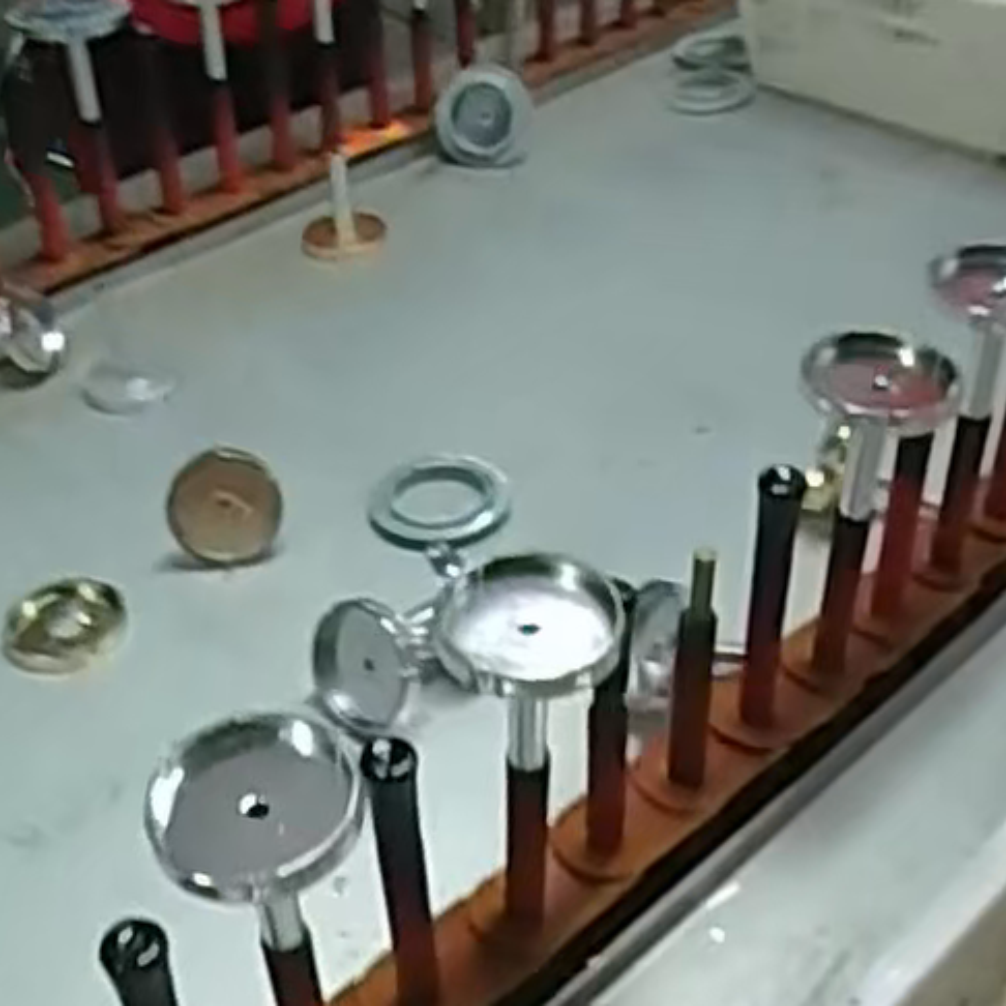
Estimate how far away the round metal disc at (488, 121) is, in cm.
130.5
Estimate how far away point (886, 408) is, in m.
0.62
